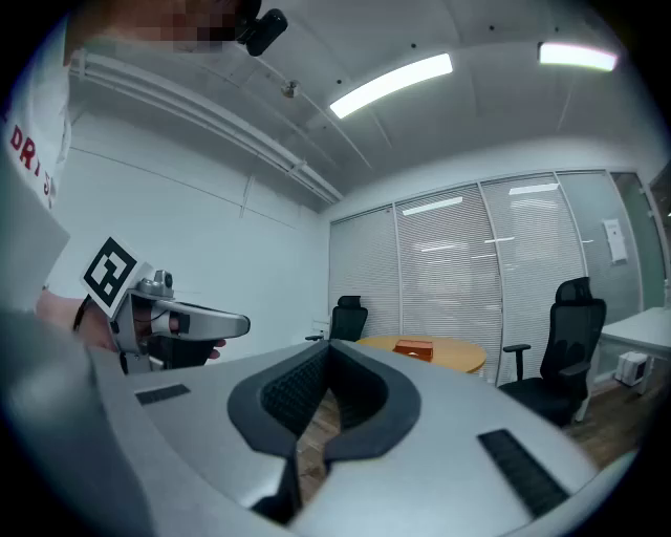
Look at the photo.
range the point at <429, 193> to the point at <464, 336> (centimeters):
172
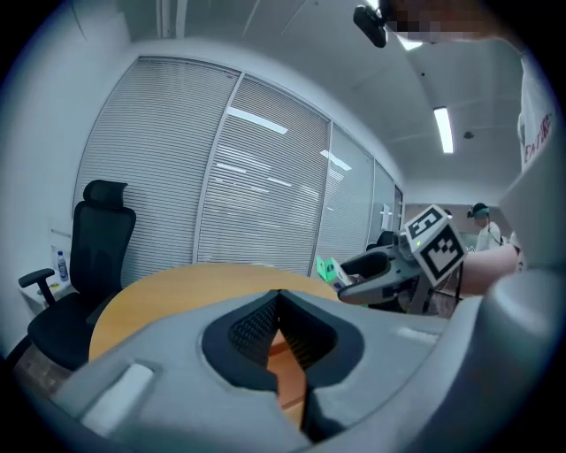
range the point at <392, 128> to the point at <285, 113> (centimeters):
292
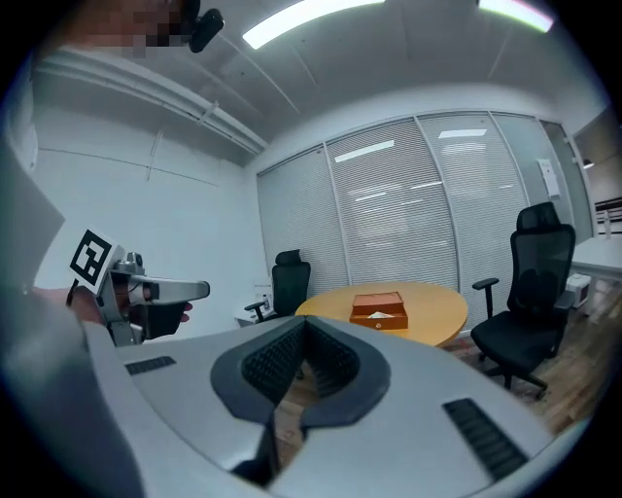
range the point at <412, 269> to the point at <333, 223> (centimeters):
94
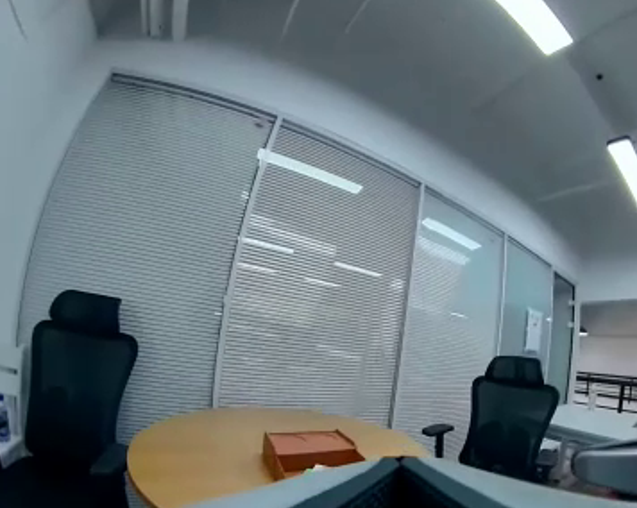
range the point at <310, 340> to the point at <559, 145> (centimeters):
338
